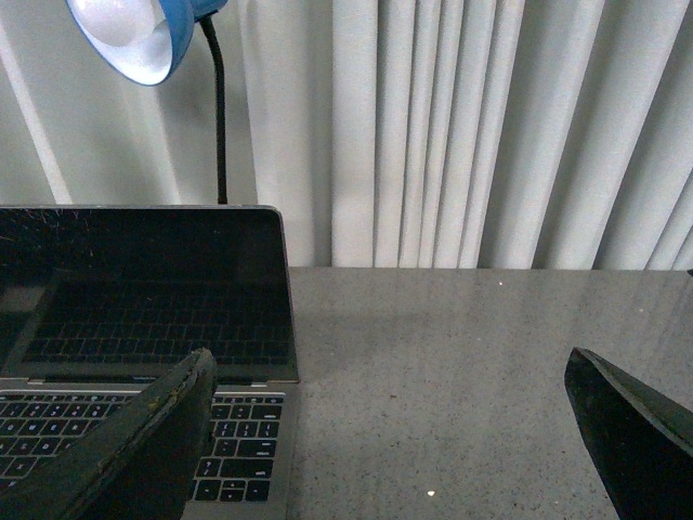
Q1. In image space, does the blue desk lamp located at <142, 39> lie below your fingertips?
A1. No.

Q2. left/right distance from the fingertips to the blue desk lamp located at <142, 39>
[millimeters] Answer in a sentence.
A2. I need to move sideways to line up with the blue desk lamp located at <142, 39>, and the move is 176 millimeters left.

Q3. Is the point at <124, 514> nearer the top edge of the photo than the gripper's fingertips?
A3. No.

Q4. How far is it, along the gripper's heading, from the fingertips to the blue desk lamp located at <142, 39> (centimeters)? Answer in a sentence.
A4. Along where the gripper points, the separation between its tips and the blue desk lamp located at <142, 39> is 31.8 centimeters.

